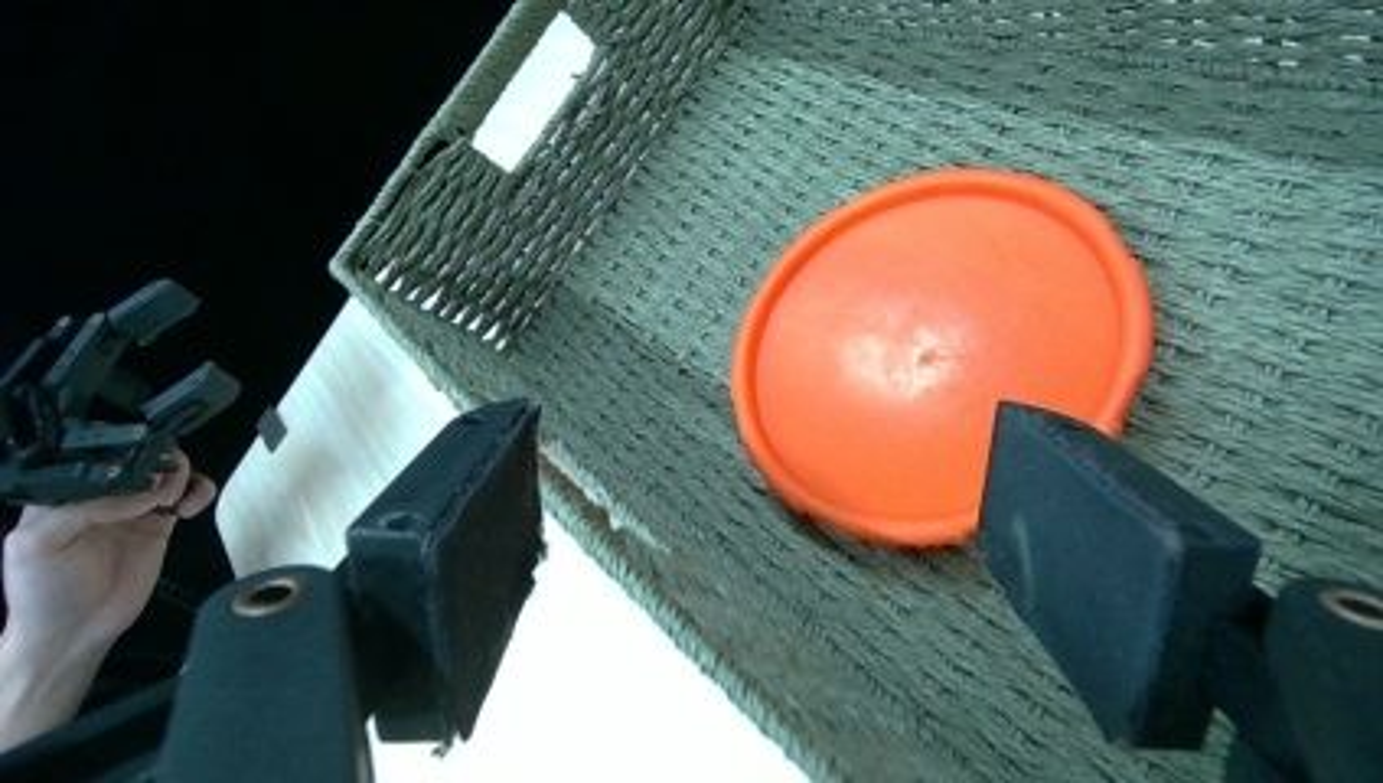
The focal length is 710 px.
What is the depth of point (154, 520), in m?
0.47
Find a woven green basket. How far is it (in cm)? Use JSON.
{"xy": [1192, 109], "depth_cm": 25.6}
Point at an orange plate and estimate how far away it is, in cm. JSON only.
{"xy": [954, 301], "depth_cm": 26.7}
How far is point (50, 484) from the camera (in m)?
0.37
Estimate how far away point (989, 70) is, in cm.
30.9
